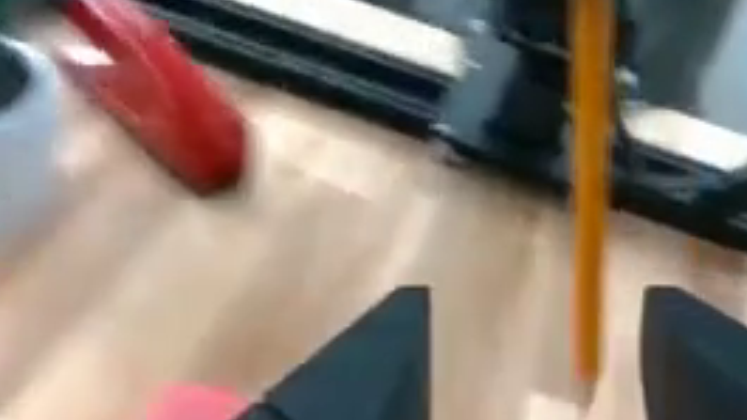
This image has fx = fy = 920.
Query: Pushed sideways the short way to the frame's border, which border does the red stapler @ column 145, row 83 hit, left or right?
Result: left
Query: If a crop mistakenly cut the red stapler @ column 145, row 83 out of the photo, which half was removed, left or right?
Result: left
